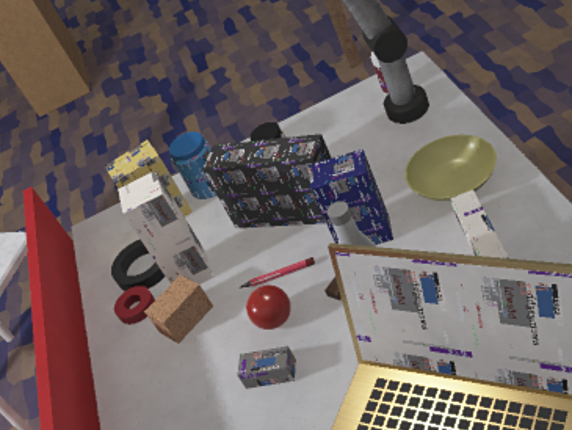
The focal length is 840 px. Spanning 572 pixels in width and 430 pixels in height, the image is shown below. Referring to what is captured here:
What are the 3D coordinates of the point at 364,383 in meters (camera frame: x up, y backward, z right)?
(-0.239, -1.187, 0.111)

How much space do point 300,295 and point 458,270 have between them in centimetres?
39.3

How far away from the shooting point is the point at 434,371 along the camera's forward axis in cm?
114.8

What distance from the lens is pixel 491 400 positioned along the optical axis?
1.096 meters

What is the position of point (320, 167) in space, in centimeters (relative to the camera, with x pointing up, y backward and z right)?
(7.6, -133.4, 5.5)

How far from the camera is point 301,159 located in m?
1.369

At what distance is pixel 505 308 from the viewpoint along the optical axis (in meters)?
1.028

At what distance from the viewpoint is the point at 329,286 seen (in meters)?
1.338

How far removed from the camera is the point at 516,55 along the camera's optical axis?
282.3 cm

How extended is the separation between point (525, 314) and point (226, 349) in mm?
515

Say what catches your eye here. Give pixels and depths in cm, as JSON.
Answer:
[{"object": "laptop", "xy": [466, 404], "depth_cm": 110.6}, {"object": "box", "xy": [163, 229], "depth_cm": 138.4}]

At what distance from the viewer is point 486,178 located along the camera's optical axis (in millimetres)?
1353

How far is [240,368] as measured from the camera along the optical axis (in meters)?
1.257
